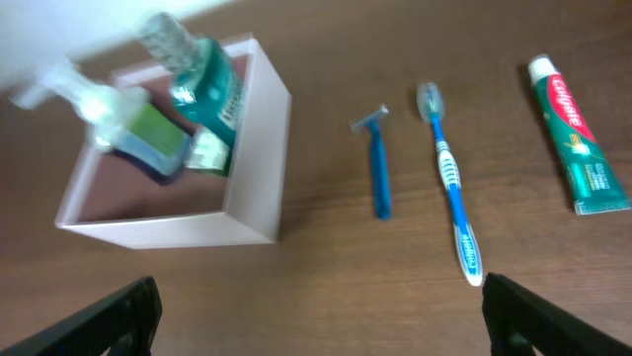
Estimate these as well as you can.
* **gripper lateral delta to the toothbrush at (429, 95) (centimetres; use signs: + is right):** +11
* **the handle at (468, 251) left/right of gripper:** right
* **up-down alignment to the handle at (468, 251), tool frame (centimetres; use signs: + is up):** -9
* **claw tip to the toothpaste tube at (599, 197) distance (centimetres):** 26
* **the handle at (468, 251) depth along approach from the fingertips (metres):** 0.14
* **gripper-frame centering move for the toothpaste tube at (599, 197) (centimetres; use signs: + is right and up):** [+22, -4]
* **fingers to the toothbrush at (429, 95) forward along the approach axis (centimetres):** 25
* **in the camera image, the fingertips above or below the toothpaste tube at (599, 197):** below
